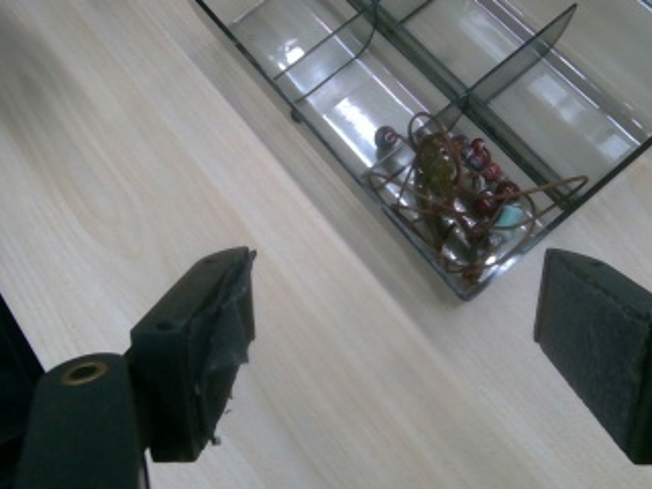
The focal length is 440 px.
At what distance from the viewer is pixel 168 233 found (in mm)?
209

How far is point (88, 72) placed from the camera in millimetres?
237

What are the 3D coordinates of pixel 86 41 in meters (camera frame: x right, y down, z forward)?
(-0.127, -0.108, 0.242)

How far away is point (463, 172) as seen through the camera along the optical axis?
17.8cm

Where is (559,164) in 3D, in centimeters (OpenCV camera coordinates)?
(10.1, -3.5, 18.4)

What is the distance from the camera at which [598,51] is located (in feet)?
0.629

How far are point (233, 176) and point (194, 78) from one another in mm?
58

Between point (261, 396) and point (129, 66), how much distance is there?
0.179 meters

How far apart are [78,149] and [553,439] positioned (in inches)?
9.88

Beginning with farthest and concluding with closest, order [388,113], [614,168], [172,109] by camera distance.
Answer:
[172,109], [388,113], [614,168]

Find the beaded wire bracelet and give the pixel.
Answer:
(457,198)

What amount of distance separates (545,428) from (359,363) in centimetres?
7.5

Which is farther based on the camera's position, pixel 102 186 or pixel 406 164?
pixel 102 186

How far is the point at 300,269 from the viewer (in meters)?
0.194

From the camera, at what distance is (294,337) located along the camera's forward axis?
18.8 cm

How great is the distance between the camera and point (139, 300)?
8.04 inches

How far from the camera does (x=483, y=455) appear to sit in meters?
0.166

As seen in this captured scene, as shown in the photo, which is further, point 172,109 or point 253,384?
point 172,109
